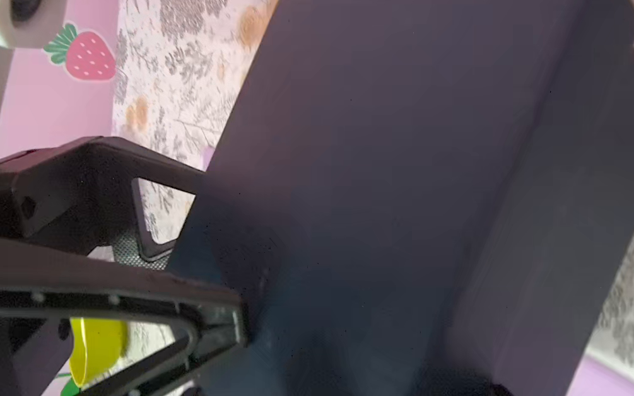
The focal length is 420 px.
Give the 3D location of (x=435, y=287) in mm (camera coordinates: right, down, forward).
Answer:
(22, 15, 78)

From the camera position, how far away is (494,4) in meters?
0.083

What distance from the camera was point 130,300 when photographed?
11.3 cm

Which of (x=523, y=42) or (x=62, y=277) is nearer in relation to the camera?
(x=523, y=42)

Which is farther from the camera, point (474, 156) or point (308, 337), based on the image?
point (308, 337)

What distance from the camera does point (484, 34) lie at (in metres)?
0.083

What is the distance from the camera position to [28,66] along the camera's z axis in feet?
1.904

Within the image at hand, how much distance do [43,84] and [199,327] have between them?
61.2 cm

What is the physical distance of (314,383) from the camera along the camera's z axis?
0.094m

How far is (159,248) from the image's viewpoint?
21.1 cm

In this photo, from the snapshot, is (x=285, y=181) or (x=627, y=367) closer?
(x=285, y=181)

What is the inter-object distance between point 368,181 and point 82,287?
7.1 centimetres

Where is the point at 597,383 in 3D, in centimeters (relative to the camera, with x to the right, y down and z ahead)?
(10.4, 6.4, 15.4)

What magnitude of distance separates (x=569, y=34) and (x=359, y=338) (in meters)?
0.067

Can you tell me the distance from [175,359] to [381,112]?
0.081m

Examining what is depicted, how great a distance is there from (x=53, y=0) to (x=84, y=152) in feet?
0.208

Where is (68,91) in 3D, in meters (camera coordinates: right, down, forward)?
(-0.348, -0.143, 0.616)

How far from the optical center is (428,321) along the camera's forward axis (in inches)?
3.05

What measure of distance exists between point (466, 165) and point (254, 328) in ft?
0.232

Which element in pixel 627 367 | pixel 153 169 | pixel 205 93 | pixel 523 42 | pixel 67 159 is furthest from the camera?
pixel 205 93

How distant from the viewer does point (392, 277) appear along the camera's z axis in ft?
0.279

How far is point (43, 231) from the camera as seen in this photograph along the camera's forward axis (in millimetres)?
168

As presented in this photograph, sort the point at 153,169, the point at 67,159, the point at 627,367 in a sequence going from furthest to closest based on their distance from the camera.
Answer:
the point at 153,169 → the point at 67,159 → the point at 627,367
